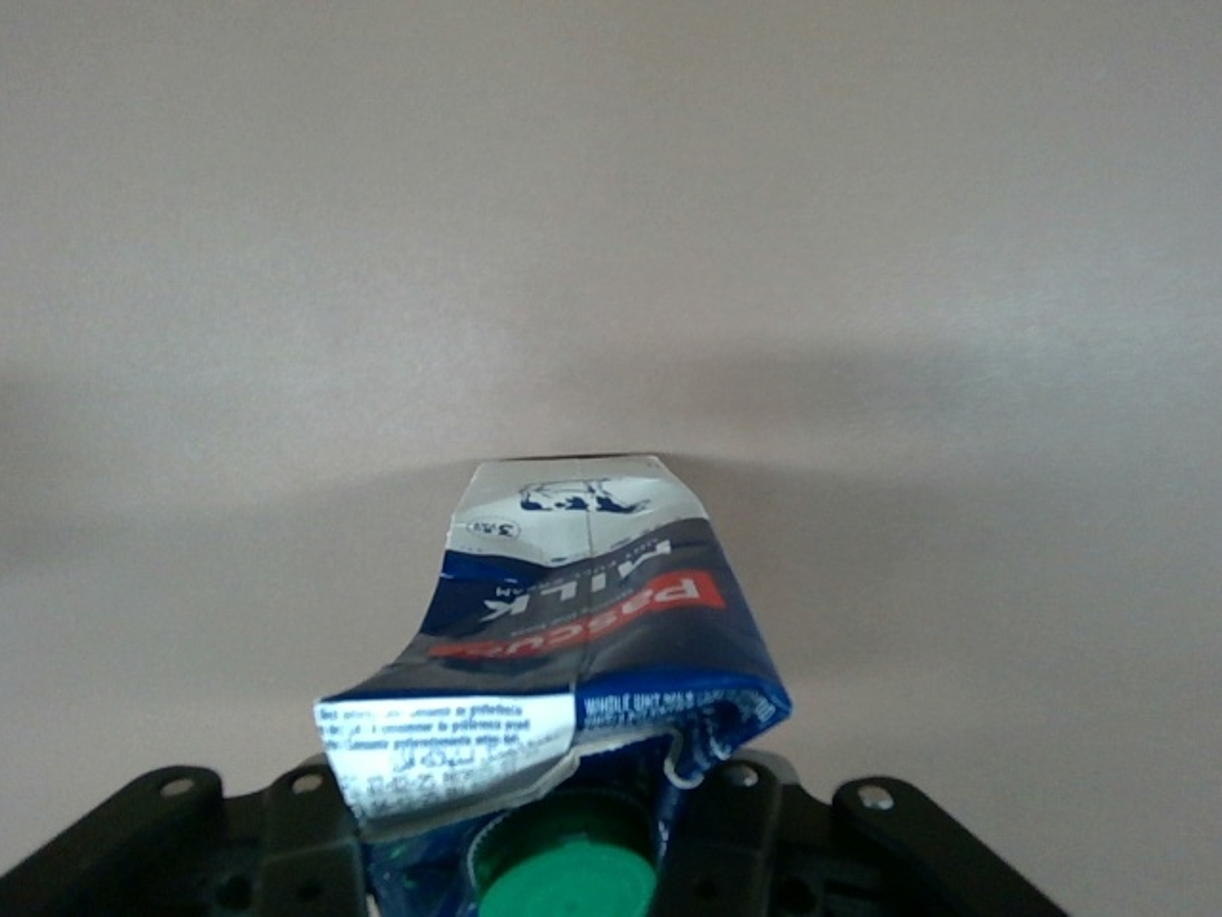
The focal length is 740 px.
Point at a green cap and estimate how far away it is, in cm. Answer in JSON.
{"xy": [566, 854], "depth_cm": 10.3}
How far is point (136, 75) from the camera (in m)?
0.282
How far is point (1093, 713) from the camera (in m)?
0.324
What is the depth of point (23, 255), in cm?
28.9
